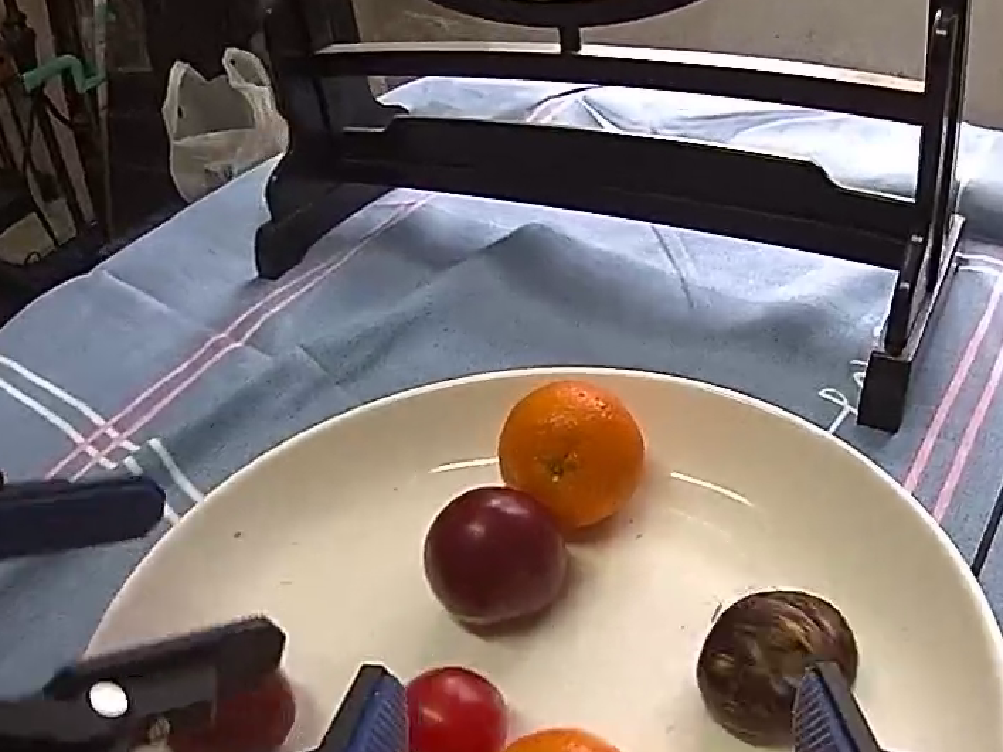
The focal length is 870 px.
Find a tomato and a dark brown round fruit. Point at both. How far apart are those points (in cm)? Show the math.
Tomato: at (459, 710), depth ≈ 20.9 cm
Dark brown round fruit: at (767, 639), depth ≈ 21.7 cm
Difference in the image plane ≈ 7.9 cm
Depth difference = 21.7 − 20.9 = 0.8 cm
Distance = √(difference in the image plane² + depth difference²) = √(7.9² + 0.8²) = 7.9 cm
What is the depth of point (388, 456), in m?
0.296
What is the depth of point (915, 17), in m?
0.879
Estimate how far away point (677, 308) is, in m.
0.394
